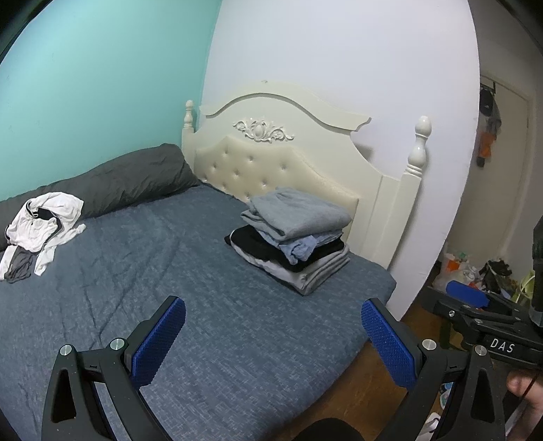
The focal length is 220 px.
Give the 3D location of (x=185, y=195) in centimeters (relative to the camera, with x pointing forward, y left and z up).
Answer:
(117.0, 49.9, 14.6)

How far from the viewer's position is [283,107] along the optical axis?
854 millimetres

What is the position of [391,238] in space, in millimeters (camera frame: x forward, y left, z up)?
(700, -439, -60)

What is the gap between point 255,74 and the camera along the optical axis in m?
1.005

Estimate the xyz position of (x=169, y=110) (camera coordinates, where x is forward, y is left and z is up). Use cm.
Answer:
(123.3, 70.5, 77.6)

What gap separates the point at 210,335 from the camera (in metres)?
0.451

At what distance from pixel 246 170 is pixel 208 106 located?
0.529 meters

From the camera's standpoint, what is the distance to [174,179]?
1.122 m

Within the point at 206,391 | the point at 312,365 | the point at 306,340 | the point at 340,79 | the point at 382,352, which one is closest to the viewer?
the point at 382,352

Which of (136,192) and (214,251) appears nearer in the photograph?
(214,251)

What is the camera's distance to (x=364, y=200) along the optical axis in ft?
2.464

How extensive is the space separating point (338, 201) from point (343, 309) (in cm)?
41.6

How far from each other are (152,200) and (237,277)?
76.6 centimetres

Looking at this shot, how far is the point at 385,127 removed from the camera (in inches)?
27.18

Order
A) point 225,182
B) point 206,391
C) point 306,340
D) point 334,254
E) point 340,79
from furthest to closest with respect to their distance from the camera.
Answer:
1. point 225,182
2. point 340,79
3. point 334,254
4. point 306,340
5. point 206,391

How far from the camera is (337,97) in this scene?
2.546 feet

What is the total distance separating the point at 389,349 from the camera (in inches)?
2.95

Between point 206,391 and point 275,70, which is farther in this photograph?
point 275,70

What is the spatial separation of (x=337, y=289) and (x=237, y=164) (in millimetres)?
804

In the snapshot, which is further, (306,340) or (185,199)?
(185,199)

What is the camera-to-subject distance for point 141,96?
103.0 centimetres

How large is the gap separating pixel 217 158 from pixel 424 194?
107.6 centimetres

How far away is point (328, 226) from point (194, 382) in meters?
0.518
